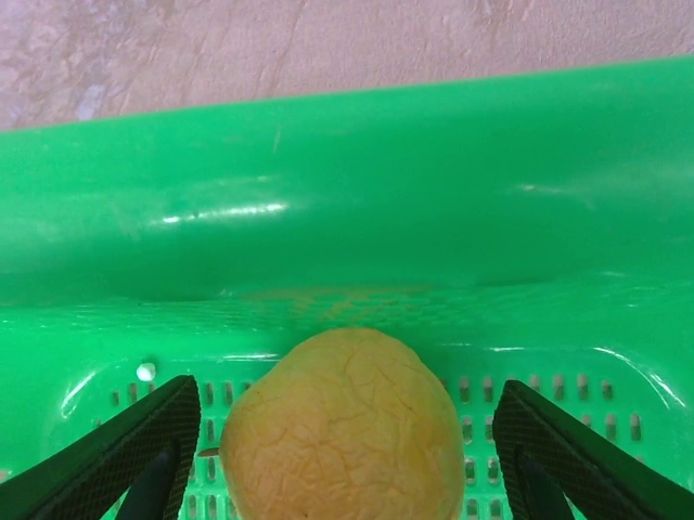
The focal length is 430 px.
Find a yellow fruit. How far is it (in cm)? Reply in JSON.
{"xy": [348, 432], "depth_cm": 7.8}
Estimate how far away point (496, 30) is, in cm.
12.8
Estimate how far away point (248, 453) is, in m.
0.080
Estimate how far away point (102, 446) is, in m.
0.066
